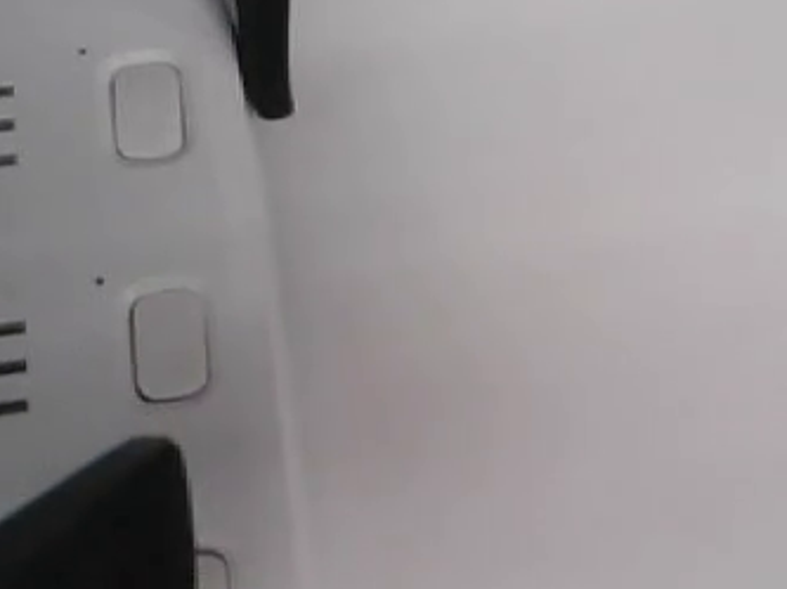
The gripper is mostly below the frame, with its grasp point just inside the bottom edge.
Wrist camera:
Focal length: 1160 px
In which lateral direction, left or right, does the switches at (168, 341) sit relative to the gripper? left
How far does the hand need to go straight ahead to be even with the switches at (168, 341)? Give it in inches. 2.8
